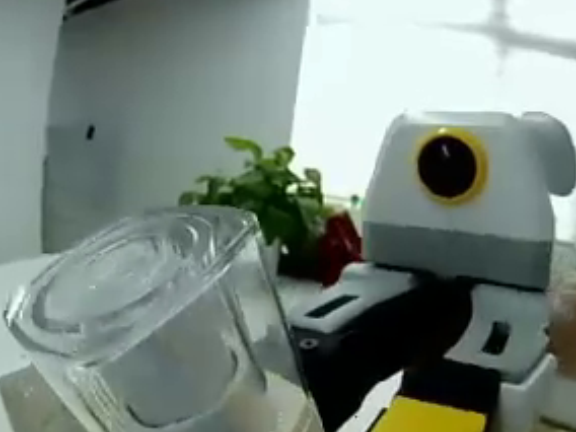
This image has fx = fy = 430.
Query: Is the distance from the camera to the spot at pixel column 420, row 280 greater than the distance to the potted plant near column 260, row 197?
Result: No.
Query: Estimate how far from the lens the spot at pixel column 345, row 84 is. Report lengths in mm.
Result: 2579 mm.
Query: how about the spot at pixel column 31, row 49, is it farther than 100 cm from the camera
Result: Yes.
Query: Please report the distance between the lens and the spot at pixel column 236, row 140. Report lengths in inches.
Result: 44.4 in.
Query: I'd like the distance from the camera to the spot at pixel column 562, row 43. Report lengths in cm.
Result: 199.1 cm.
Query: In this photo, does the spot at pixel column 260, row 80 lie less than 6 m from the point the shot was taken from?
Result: Yes.
